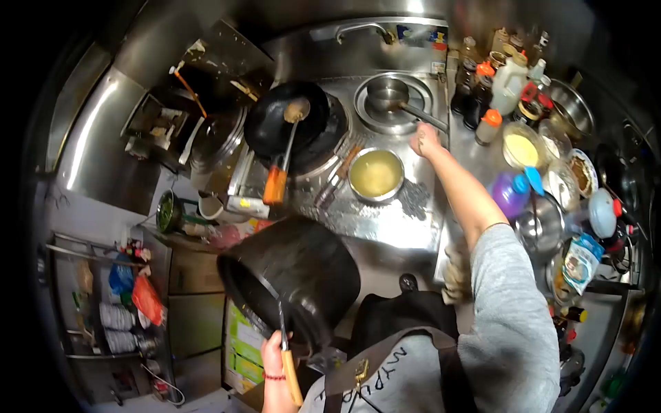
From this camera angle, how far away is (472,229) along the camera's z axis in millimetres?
293

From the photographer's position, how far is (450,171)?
0.360 m

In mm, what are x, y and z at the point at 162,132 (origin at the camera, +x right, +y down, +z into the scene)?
(-1339, -626, 1035)

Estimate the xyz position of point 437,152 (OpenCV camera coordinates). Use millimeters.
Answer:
(198, -139, 409)

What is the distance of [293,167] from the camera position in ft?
2.542

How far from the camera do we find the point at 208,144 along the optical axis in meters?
1.149

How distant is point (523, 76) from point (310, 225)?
0.763m

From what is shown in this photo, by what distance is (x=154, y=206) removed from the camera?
146.6 centimetres

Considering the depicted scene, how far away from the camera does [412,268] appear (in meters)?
1.634

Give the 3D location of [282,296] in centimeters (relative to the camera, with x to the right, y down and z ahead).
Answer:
(-7.1, 9.0, 22.4)

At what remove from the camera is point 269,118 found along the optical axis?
2.691 feet

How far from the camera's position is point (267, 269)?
0.234m

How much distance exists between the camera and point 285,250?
0.865 feet

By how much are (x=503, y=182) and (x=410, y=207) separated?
33.1 cm

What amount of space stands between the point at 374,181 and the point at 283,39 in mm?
965

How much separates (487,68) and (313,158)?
0.682 metres

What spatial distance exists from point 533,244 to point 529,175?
14.11 inches
